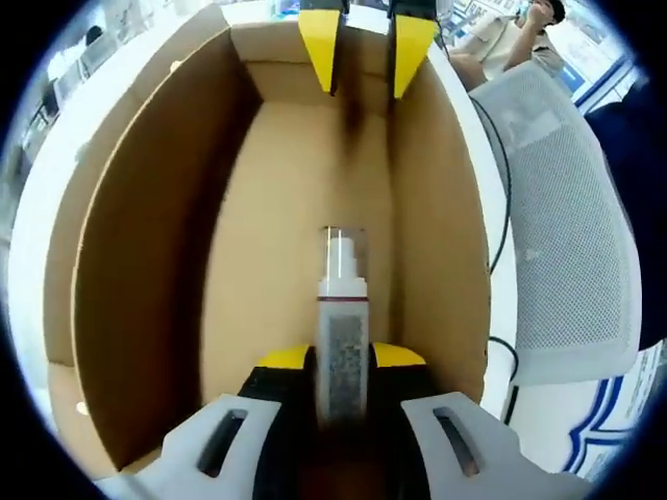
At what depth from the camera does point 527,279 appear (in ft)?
0.610

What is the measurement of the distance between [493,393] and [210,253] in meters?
0.268

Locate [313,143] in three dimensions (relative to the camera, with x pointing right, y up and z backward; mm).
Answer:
(-23, 85, -162)

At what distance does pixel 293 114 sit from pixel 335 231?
127mm

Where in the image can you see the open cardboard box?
(136, 260)

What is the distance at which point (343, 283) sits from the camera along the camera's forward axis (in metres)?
0.111

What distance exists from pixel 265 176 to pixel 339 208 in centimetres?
5.9

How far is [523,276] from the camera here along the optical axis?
7.57 inches

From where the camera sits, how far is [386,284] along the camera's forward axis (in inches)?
5.60

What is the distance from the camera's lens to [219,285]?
0.122m

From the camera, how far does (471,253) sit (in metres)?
0.071

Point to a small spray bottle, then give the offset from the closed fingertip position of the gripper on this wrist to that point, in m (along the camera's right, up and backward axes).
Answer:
(341, 318), offset (0.002, 0.016, 0.021)

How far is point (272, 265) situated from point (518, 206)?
286 mm

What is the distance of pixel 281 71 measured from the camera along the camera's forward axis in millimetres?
136

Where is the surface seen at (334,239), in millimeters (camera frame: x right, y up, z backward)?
(-4, 5, -121)

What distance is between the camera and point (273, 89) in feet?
0.505

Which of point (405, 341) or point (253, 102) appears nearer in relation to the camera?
point (405, 341)

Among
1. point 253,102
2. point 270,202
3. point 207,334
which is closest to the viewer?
point 207,334

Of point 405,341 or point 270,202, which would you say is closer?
point 405,341
